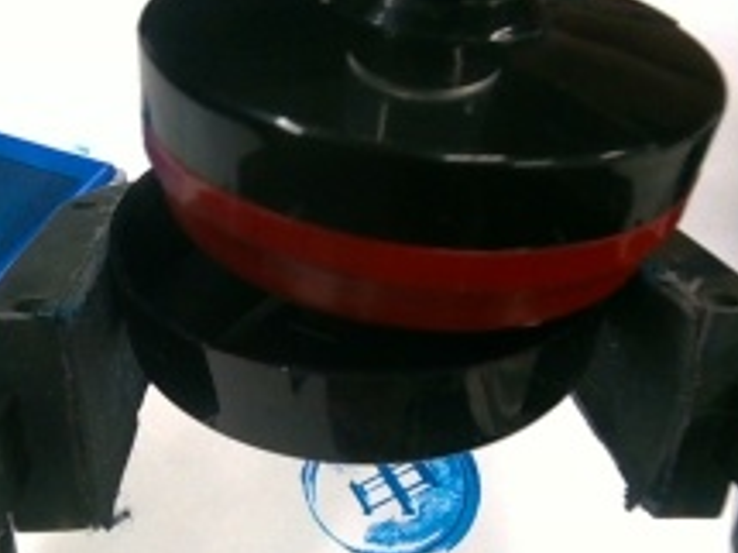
Input: Estimate how far from the lens the stamp seen at (423,135) is. In centimeters, please.
Output: ~6.2 centimetres
Input: Which object has the greater depth, the spot at (190,486) or the spot at (235,283)?
Output: the spot at (190,486)
Input: How much distance separates the camera from the spot at (276,77)? In centimeters, please.
Output: ~6.7 centimetres
Input: Camera distance of the spot at (15,486)? In centimeters, please.
Output: ~7.1 centimetres
Input: How far is the spot at (379,46) from me, looking through this camera? In centimeters, please.
Output: ~7.1 centimetres
Input: Guess how far the spot at (482,290) is from the lens. In centimeters, please.
Output: ~6.9 centimetres
Input: is the camera less than 4 centimetres away from the spot at (701,94)
Output: no
